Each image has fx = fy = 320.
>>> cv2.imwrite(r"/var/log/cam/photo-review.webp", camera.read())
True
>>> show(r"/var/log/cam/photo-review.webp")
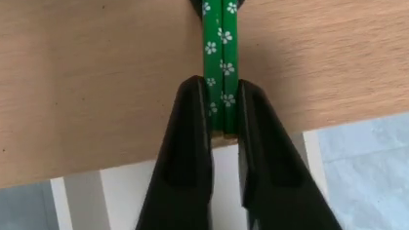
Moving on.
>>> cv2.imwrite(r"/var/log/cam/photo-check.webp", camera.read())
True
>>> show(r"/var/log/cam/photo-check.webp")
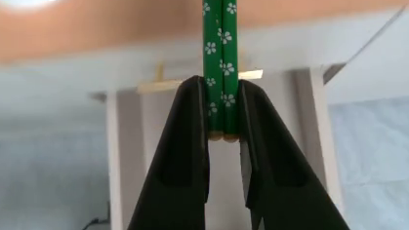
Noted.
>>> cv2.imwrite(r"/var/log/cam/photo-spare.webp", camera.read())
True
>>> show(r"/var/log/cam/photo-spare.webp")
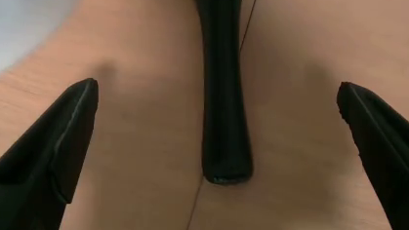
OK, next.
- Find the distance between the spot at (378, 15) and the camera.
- 6.6 in
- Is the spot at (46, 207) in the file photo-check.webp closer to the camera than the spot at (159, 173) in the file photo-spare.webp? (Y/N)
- N
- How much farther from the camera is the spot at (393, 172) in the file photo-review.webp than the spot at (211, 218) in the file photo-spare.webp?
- 31.7 in
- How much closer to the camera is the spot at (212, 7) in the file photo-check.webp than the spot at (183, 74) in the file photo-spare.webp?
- 0.8 in
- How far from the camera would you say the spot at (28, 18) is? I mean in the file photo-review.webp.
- 5.2 in
